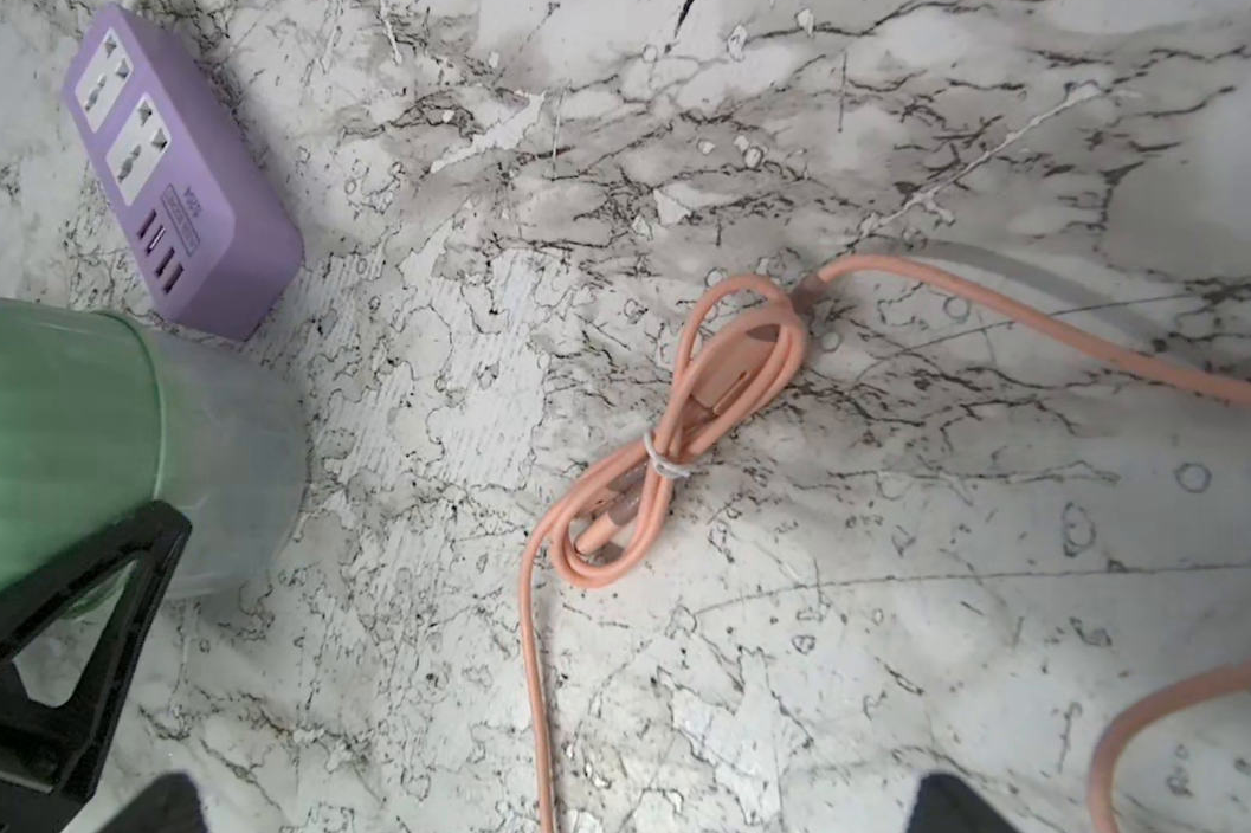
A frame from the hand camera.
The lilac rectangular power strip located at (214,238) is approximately 5.9 cm in width.
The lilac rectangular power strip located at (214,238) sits 28.8 cm from the camera.
